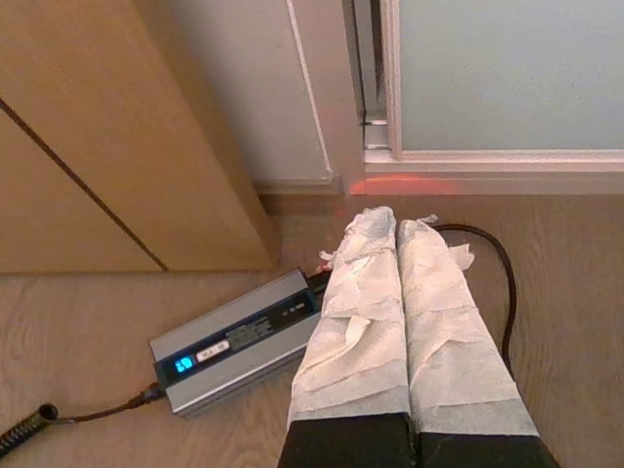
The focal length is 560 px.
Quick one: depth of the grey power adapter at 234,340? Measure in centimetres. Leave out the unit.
69.0
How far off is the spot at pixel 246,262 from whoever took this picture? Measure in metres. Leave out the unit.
0.744
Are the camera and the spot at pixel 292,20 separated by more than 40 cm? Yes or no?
Yes
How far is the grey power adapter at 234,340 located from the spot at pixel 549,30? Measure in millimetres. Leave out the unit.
492
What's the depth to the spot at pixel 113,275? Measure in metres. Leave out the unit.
0.813
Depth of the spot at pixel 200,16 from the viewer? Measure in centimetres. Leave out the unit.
52.8
